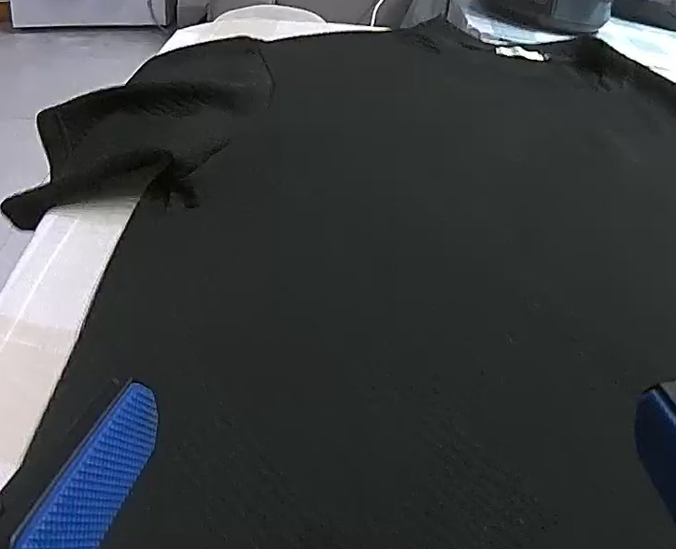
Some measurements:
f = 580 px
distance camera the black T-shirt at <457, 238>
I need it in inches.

14.1

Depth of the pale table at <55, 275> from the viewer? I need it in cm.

33.1

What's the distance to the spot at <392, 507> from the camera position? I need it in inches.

9.1

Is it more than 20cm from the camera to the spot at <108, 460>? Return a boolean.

False

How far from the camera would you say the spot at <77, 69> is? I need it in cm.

180.0

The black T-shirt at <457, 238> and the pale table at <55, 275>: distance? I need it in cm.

25.6

